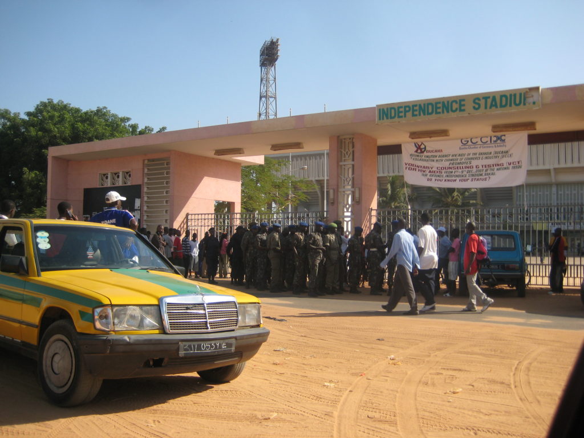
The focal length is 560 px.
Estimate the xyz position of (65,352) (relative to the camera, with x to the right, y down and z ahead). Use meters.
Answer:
(-1.91, 1.13, 4.74)

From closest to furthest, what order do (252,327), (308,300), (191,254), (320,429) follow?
(320,429), (252,327), (308,300), (191,254)

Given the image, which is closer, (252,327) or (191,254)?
(252,327)

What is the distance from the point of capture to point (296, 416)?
473 cm

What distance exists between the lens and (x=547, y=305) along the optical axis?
12.3m

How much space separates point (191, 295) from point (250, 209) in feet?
83.2

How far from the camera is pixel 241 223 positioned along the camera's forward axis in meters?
20.0

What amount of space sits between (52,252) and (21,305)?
624 mm

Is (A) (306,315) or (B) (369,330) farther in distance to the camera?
(A) (306,315)

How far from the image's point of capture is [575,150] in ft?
123

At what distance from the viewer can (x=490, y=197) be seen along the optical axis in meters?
45.1

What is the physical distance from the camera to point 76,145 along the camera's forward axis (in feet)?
69.6

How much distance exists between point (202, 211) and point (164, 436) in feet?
56.5

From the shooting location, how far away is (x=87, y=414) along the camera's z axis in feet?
15.3

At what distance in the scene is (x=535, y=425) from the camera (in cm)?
444

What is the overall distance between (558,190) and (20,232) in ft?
131

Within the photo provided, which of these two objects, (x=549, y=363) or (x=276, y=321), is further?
(x=276, y=321)

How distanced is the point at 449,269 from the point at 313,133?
224 inches

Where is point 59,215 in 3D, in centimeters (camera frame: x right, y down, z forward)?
(-336, -5, 810)

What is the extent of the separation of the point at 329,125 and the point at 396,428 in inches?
473

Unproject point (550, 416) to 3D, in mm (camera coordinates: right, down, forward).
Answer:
(2165, 1649, 4695)

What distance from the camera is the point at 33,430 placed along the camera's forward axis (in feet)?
14.0

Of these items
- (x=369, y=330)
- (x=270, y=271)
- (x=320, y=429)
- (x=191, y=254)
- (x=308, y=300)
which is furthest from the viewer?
(x=191, y=254)
